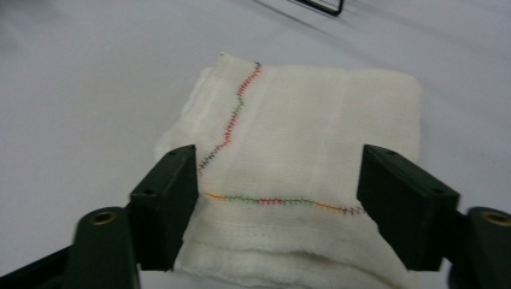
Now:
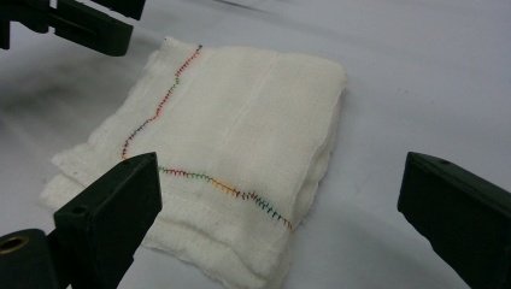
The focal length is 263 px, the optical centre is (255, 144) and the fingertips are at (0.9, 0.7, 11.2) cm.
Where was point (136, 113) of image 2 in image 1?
[202, 136]
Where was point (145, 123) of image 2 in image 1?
[216, 149]
